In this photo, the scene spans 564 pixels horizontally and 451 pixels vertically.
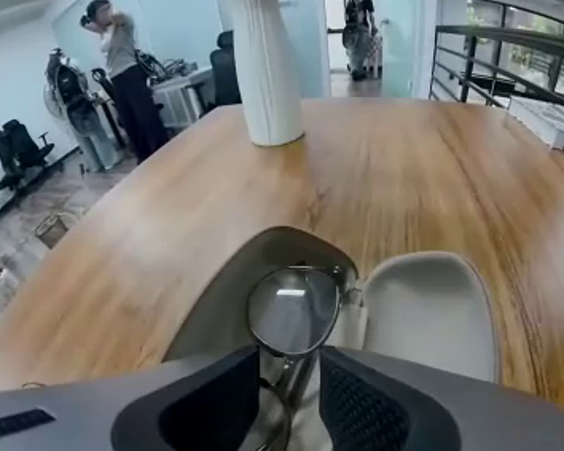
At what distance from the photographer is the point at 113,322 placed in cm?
18.7

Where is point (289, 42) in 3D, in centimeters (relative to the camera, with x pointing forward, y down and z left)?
(29.4, -26.0, -0.7)

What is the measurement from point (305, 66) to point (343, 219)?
2.724 metres

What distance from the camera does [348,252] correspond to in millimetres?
200

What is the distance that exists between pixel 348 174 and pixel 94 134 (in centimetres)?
331.4

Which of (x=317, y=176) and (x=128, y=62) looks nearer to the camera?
(x=317, y=176)

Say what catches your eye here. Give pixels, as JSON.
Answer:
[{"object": "glasses", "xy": [293, 311]}, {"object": "open case", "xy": [430, 314]}]

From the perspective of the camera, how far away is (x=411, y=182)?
0.830 ft

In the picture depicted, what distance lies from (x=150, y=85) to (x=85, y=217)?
229.3 cm

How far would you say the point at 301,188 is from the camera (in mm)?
277

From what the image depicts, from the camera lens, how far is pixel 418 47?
5.939 feet

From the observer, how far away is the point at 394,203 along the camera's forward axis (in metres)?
0.234

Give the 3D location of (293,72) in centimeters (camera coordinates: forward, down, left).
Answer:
(32.0, -22.5, -1.5)

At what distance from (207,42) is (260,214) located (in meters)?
3.122

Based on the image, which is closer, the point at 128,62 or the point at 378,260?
the point at 378,260

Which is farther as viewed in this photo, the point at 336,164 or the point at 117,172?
the point at 117,172

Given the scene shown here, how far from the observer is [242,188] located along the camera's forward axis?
0.300 metres

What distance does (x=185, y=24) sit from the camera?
2.273 metres
